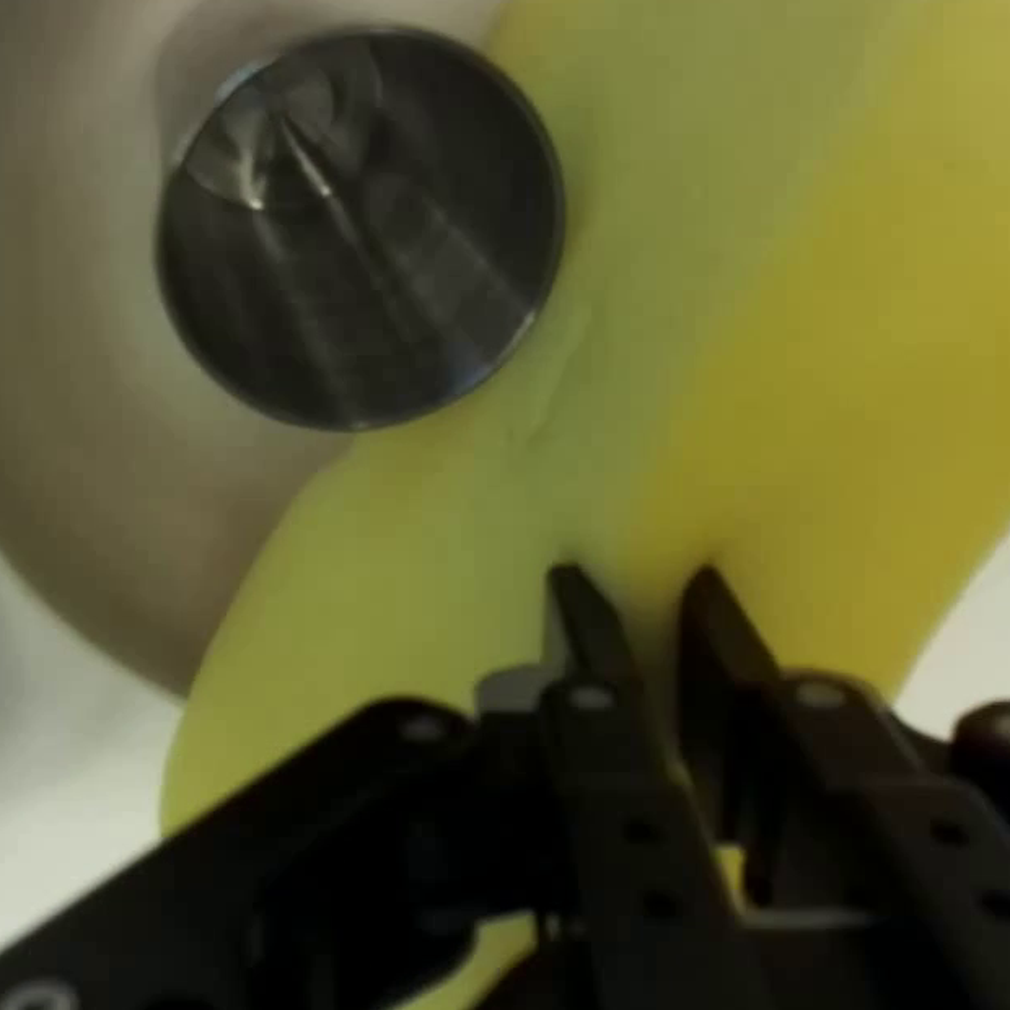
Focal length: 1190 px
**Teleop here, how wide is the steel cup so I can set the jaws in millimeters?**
approx. 54 millimeters

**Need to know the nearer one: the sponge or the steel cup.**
the sponge

